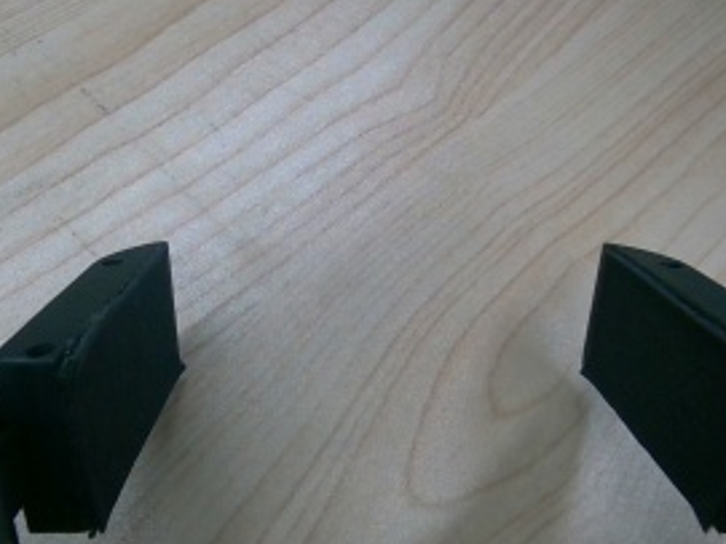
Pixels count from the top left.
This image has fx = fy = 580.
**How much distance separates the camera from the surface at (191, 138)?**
0.124m

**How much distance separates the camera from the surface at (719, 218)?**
0.129m

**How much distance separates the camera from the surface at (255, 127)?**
0.127m

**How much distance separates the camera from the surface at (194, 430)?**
0.098m

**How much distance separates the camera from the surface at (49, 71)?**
0.129m

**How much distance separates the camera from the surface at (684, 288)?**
0.077m

